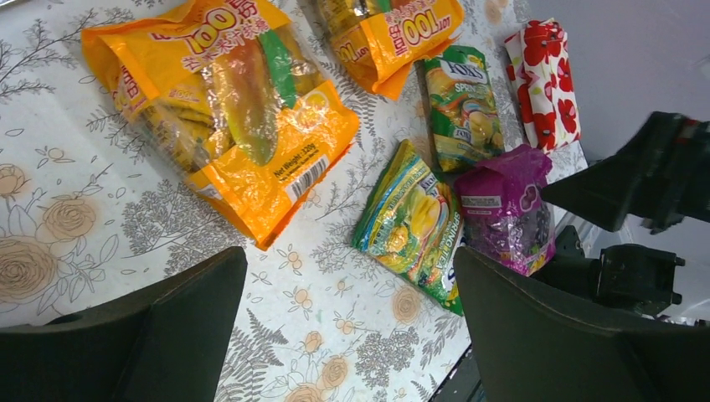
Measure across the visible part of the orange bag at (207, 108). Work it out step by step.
True size ≈ 12.7 cm
Endpoints: (161, 151), (291, 31)
Apparent size = √((291 - 161)² + (151 - 31)²) = 177 px
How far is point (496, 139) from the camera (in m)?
0.464
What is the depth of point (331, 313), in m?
0.342
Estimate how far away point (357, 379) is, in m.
0.352
